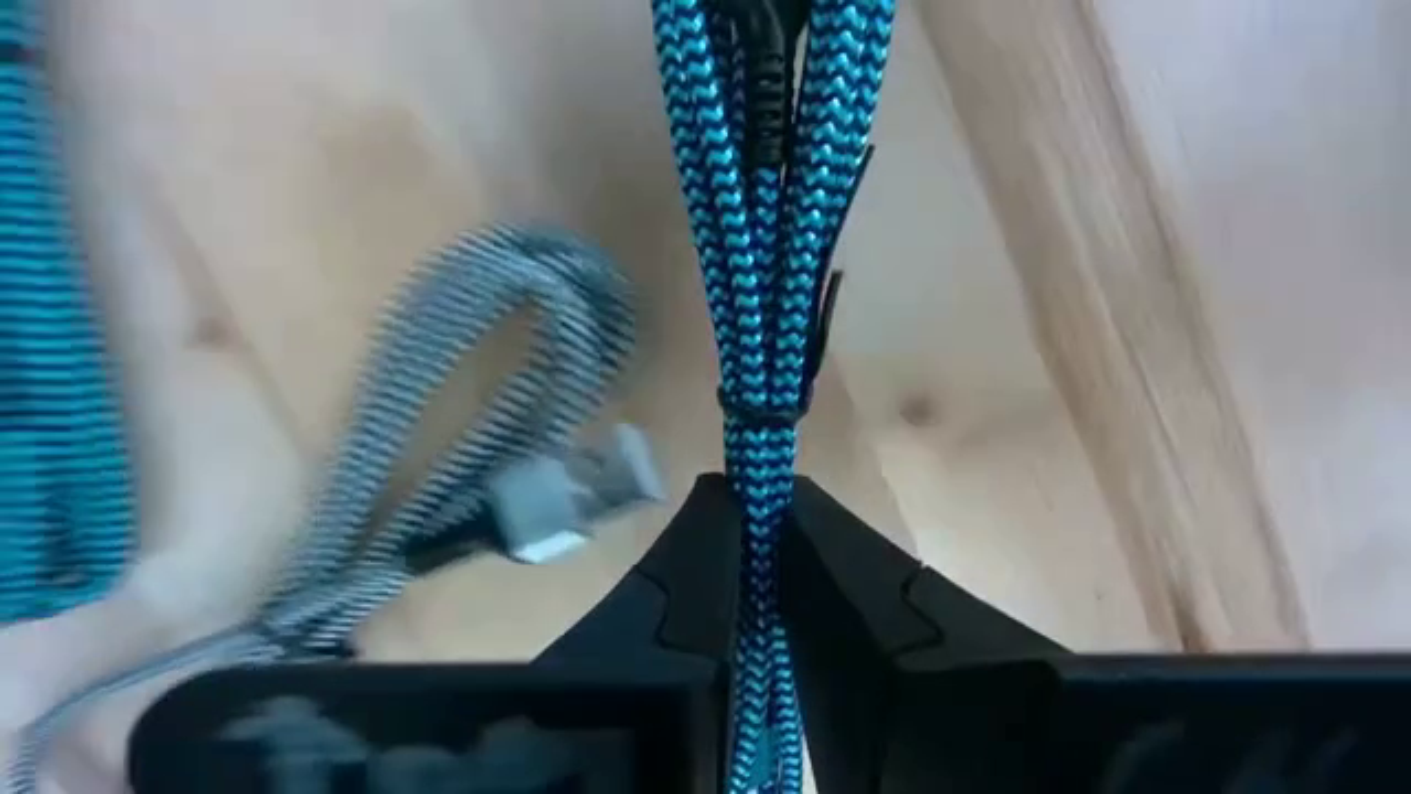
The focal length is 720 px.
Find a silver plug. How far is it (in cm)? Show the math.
Pixel: (556, 495)
Endpoints: (497, 525), (652, 467)
Size in pixels = √((652 - 497)² + (525 - 467)²) = 165 px
True size ≈ 2.7 cm
Depth = focal length × true size / size in pixels = 720 × 2.7 / 165 = 11.8 cm
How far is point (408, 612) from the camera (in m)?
0.142
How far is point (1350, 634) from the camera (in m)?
0.140
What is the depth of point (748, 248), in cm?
8.7
